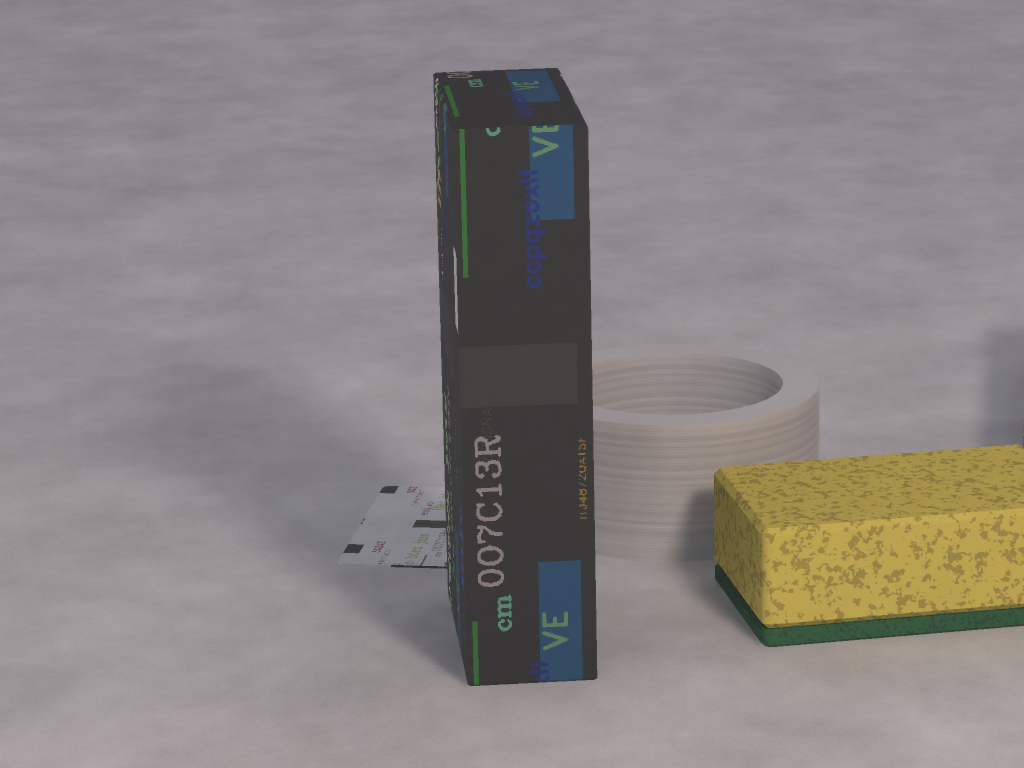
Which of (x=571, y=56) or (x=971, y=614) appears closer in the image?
(x=971, y=614)

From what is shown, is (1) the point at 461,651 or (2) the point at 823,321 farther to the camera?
(2) the point at 823,321

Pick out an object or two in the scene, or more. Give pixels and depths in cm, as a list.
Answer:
- box (516,374): 112.2 cm

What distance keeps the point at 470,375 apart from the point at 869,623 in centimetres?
15.9

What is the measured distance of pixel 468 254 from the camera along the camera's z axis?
1110 millimetres

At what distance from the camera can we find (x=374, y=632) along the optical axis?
3.929 feet

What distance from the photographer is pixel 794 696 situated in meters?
1.135

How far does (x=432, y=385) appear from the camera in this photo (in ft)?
4.817

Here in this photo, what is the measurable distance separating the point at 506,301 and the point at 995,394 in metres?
0.376

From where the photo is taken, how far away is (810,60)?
2.071 meters

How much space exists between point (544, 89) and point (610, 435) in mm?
148

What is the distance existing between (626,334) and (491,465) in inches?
16.17

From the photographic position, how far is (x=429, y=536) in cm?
128.7

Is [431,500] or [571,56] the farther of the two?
[571,56]

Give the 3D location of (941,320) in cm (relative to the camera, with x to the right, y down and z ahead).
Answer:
(17.7, -2.6, 154.4)

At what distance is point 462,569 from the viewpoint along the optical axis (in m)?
1.148

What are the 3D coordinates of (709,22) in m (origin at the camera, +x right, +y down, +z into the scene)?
(0.116, -0.211, 2.185)

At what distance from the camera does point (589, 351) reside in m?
1.122
